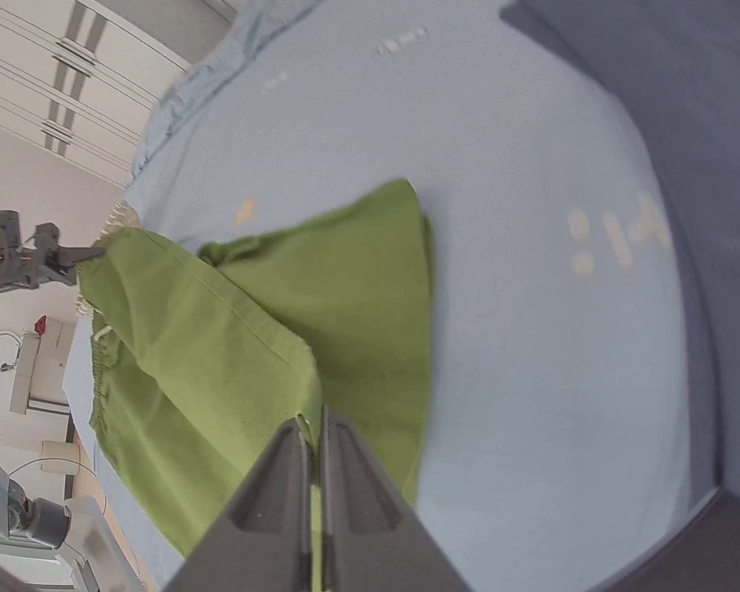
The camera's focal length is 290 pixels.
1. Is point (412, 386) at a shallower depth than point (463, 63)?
yes
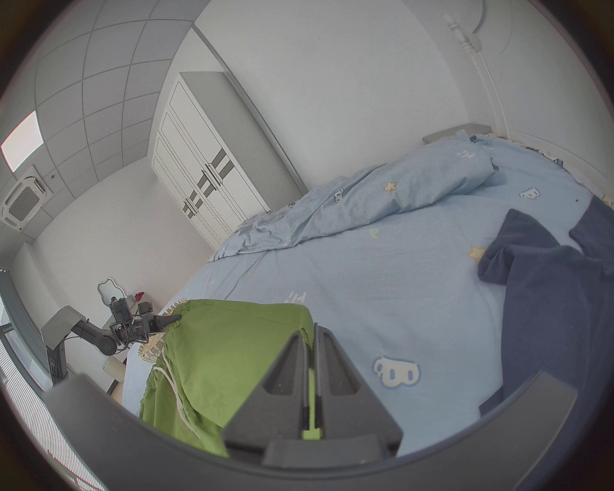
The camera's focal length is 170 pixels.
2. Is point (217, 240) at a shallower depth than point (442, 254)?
no
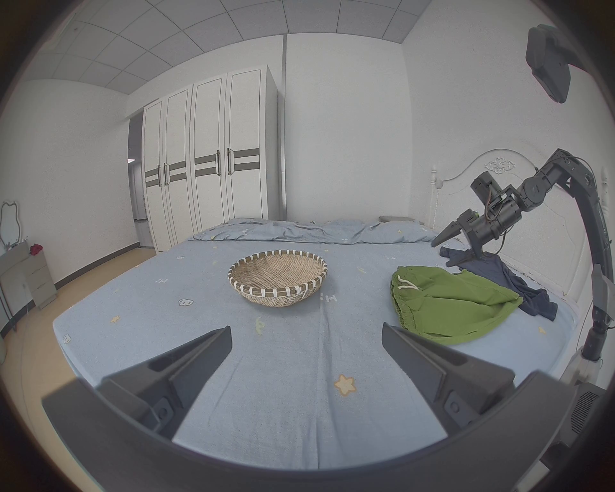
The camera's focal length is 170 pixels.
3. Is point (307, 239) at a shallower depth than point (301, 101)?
yes
